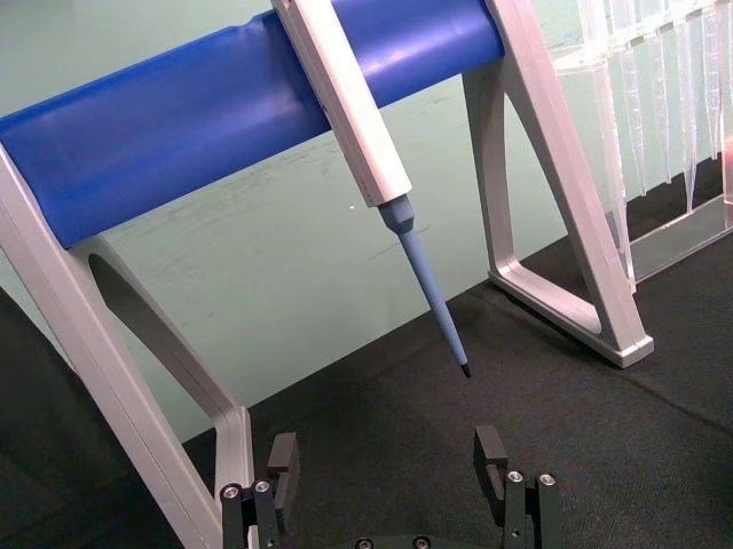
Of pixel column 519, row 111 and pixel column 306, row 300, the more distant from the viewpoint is pixel column 306, row 300.
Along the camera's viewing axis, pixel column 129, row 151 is 234 millimetres out.
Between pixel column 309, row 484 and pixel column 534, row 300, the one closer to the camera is pixel column 309, row 484.
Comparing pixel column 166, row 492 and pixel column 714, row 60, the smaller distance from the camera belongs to pixel column 166, row 492.
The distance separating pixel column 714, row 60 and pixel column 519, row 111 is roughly 217 millimetres.
